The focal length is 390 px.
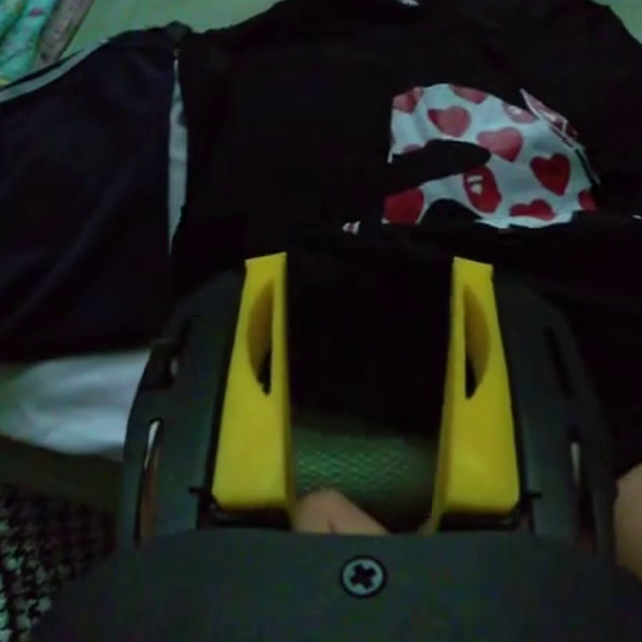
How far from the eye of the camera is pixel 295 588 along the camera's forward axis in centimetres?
4.9

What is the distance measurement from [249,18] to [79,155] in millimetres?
224

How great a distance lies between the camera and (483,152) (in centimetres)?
26.2

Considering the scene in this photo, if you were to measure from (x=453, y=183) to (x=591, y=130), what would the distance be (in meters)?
0.14

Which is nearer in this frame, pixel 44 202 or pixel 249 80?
pixel 44 202

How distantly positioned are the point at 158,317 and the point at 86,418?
0.10 m

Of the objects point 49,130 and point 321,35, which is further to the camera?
point 321,35

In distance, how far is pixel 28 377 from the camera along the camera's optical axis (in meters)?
0.27

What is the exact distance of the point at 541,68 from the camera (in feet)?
0.89

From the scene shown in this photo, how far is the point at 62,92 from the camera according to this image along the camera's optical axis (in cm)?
26.7

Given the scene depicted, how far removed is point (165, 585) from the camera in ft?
0.17

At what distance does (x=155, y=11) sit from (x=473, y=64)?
1.440 feet

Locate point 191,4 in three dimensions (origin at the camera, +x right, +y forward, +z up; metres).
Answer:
(-0.185, 0.392, 0.404)

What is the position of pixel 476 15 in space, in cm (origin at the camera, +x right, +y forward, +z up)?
(15.1, 29.7, 31.0)

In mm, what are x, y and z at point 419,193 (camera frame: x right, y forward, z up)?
(72, 269, 94)

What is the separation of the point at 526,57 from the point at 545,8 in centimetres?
10.2

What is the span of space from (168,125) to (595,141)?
351 mm

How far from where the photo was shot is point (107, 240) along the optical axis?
0.861ft

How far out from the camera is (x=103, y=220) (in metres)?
0.26

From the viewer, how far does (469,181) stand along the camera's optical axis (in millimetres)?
262
